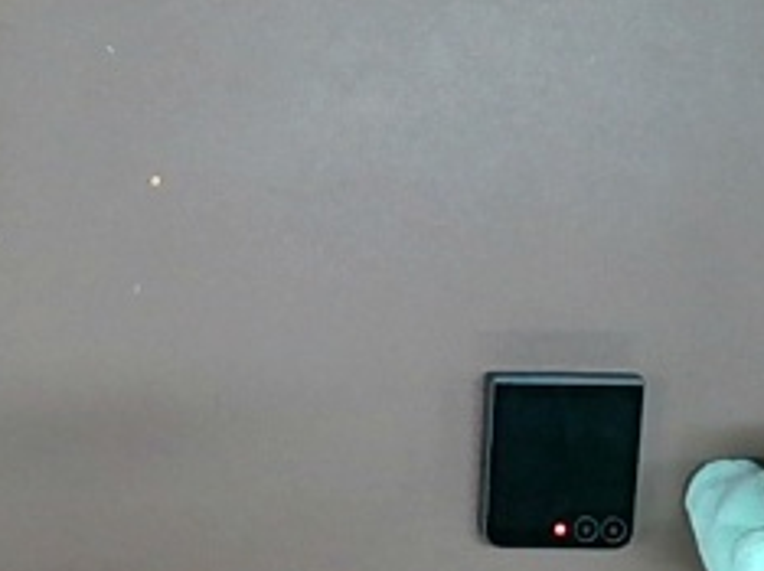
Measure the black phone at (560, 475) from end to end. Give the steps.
True size ≈ 8.3 cm
Endpoints: (558, 546), (564, 373)
Apparent size = sqrt((564 - 558)^2 + (546 - 373)^2) = 173 px
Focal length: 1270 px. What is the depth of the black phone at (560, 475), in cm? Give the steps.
Depth = focal length * true size / apparent size = 1270 * 8.3 / 173 = 60.9 cm
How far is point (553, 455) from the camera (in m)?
0.596
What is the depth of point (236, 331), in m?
0.593
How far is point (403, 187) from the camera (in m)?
0.579
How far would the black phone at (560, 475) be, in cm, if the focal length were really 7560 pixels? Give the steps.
Depth = focal length * true size / apparent size = 7560 * 8.3 / 173 = 362.7 cm
